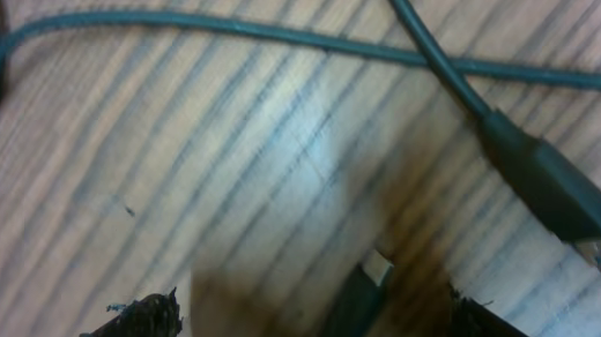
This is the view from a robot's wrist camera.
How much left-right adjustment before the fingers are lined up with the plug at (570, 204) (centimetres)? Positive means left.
-5.7
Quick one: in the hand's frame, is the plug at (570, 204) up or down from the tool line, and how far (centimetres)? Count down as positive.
-3.1
